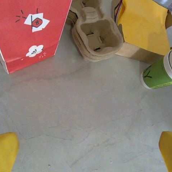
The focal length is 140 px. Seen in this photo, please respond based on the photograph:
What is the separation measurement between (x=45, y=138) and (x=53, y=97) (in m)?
0.084

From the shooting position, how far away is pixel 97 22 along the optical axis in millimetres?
338

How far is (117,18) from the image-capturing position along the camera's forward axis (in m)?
0.414

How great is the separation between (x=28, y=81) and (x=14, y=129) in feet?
0.321

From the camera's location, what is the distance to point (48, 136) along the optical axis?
0.928 ft

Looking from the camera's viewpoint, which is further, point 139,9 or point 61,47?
point 139,9

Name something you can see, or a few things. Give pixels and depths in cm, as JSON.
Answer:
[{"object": "worktop", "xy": [82, 107], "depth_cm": 32.7}]

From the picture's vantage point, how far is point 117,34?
335 mm

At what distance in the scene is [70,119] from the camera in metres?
0.309

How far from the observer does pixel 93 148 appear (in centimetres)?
30.8

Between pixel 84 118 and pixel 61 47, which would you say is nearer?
pixel 84 118

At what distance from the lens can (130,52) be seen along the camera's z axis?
15.78 inches

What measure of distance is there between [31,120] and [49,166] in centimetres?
9.5

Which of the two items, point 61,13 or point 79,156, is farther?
point 79,156

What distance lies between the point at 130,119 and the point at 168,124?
0.140 meters

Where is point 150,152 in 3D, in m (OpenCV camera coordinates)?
(0.168, 0.173, 0.360)

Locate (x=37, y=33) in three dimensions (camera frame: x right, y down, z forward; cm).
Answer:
(-7.8, -8.3, 22.3)

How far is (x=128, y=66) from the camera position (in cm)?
41.8
